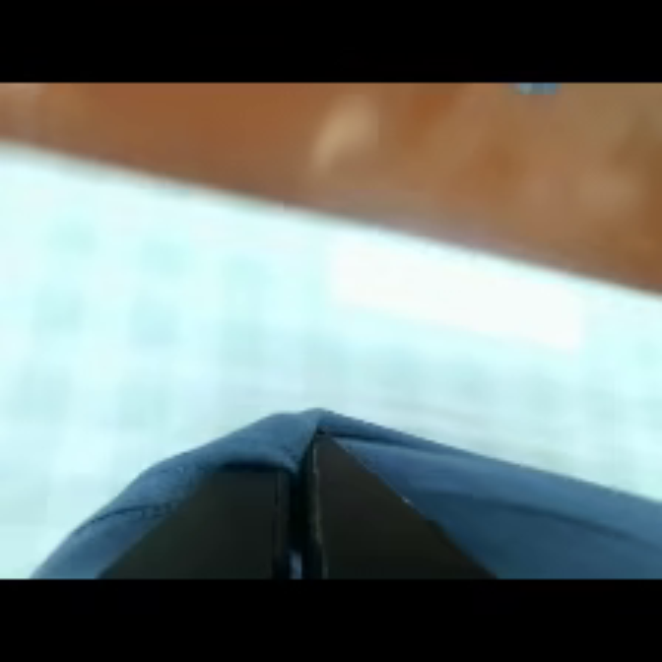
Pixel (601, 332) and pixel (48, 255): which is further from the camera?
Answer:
Looks like pixel (601, 332).
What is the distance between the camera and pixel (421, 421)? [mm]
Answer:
Looks like 632 mm.
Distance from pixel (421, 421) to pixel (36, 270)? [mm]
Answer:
About 350 mm.
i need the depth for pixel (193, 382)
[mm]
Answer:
Depth: 575 mm.
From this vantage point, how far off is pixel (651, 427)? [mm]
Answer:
That's 721 mm.
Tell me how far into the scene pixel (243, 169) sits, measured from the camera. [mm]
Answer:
Roughly 672 mm.
